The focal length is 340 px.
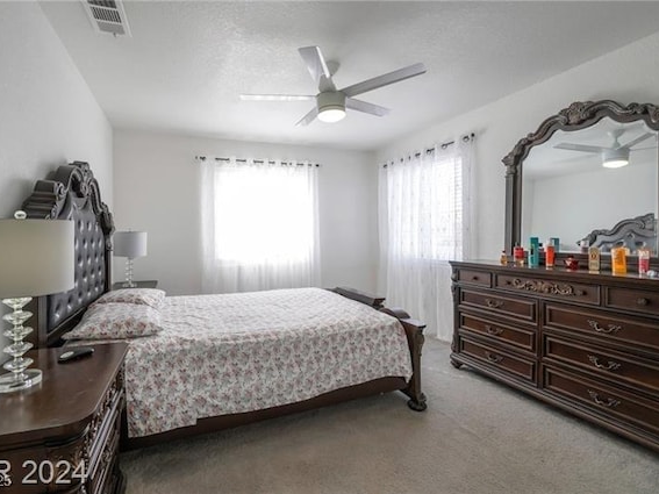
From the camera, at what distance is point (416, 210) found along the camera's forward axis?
453 centimetres

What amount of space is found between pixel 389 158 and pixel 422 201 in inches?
43.5

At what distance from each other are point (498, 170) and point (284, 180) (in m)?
2.73

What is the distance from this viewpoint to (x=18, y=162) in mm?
1703

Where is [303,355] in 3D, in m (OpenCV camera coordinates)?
(-0.17, 0.73, 2.28)

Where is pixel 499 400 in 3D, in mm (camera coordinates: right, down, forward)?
(1328, 1204, 2715)

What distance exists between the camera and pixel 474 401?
8.84 ft

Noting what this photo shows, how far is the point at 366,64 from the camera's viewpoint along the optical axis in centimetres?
266

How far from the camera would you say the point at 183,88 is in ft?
9.94

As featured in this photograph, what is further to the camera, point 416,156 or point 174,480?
point 416,156

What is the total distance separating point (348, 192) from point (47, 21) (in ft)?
13.1

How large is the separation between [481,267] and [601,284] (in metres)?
0.91

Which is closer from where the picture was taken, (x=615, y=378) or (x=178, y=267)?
(x=615, y=378)

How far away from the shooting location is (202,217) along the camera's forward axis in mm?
4452

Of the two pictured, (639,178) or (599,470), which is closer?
(599,470)

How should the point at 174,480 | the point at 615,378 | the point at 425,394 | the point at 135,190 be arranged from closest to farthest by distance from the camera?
the point at 174,480, the point at 615,378, the point at 425,394, the point at 135,190

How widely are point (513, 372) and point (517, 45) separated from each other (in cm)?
249

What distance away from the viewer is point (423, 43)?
242 cm

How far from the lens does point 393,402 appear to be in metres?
2.67

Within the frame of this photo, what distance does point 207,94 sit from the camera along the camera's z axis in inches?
125

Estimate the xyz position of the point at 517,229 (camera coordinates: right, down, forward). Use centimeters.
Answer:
(178, -17, 329)

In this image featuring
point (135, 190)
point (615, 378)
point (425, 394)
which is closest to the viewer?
point (615, 378)

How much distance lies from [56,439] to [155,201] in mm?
3800
